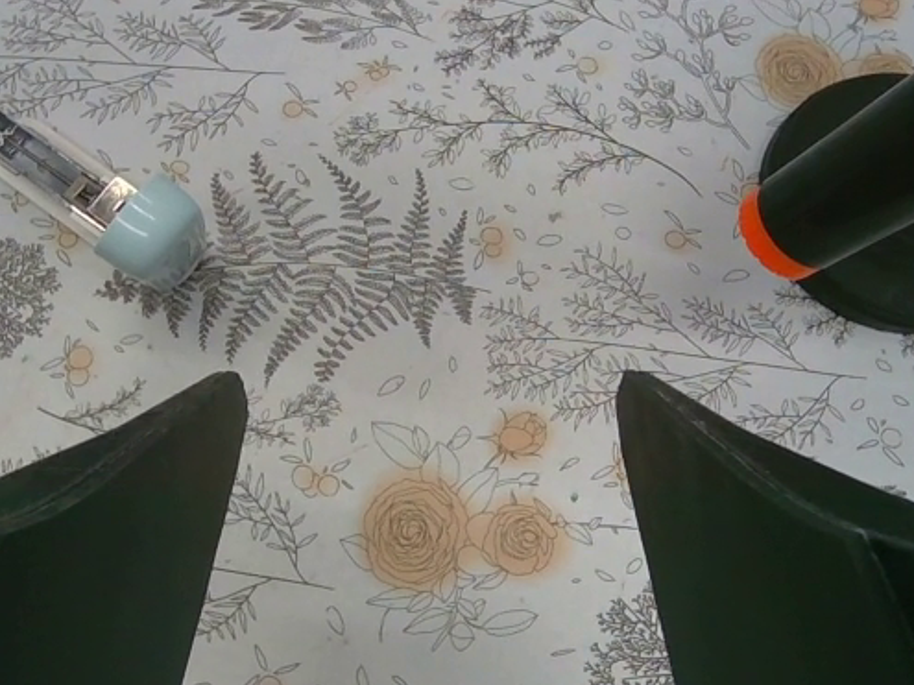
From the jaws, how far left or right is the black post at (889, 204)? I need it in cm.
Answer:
12.3 centimetres to the right.
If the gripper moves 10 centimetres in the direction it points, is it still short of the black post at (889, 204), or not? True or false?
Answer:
False.
